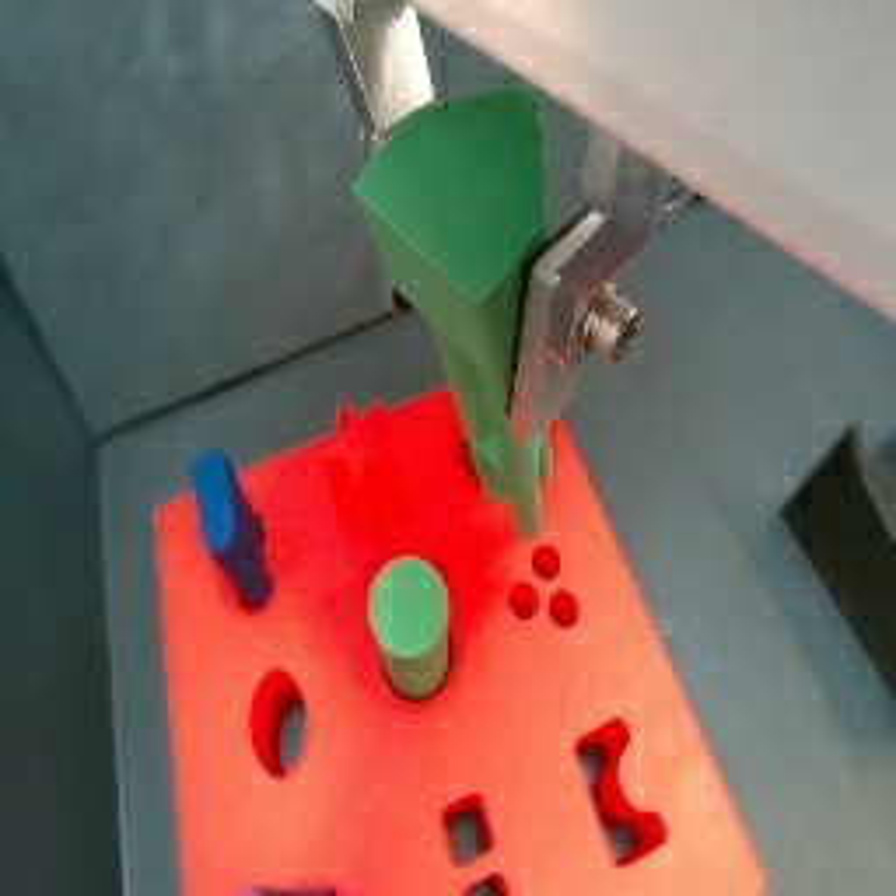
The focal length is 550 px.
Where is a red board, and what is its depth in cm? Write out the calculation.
Position in the image: (558, 659)
Endpoints: (166, 644), (659, 644)
Apparent span = 659 - 166 = 493 px
Physical span ≈ 24.4 cm
Distance from the camera = focal length · physical span / apparent span = 550 · 24.4 / 493 = 27.2 cm
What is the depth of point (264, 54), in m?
0.36
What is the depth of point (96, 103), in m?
0.34
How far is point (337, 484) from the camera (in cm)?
26.9
